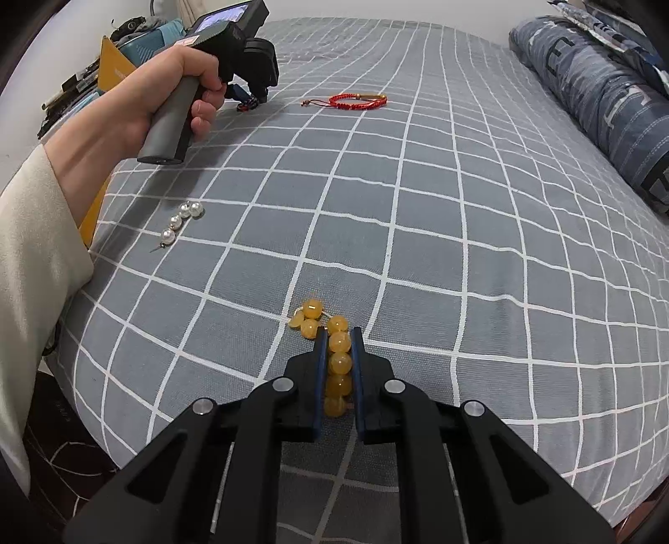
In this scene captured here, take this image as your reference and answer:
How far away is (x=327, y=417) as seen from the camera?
0.10 meters

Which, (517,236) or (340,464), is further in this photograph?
(517,236)

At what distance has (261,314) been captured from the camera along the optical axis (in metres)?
0.13

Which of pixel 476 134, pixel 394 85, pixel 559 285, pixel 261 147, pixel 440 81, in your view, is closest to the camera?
pixel 559 285

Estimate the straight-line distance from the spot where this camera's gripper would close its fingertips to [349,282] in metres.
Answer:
0.03

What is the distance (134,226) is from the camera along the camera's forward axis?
170 mm

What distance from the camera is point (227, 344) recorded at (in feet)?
0.40

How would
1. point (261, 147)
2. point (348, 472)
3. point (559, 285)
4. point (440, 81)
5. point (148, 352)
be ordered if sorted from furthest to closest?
point (440, 81), point (261, 147), point (559, 285), point (148, 352), point (348, 472)

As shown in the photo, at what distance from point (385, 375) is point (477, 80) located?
0.64 metres

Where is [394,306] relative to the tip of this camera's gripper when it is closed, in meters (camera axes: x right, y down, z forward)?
(0.027, -0.019, 0.006)

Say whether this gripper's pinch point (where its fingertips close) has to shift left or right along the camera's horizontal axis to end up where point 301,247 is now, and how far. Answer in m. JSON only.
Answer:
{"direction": "left", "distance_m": 0.025}

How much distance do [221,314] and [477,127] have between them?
322 millimetres

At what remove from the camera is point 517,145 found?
0.23 metres

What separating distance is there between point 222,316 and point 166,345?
4.0cm

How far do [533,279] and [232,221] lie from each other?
0.685ft

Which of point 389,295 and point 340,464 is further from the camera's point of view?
point 389,295

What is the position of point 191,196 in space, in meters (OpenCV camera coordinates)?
(-0.124, -0.063, 0.181)

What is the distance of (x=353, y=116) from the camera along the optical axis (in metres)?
0.24

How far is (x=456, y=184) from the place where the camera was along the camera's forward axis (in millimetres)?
180

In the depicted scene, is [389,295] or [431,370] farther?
[389,295]

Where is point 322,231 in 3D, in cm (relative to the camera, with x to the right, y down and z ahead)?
(-1.2, -2.5, 15.7)

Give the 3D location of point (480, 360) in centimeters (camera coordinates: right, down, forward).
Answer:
(7.3, 4.6, 11.6)

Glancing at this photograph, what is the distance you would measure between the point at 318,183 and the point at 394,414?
15.9cm

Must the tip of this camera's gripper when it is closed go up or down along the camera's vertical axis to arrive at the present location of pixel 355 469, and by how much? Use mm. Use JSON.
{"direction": "down", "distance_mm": 50}

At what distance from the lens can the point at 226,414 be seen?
6.1 centimetres

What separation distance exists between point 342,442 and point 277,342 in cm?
5.8

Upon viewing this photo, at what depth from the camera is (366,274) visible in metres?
0.14
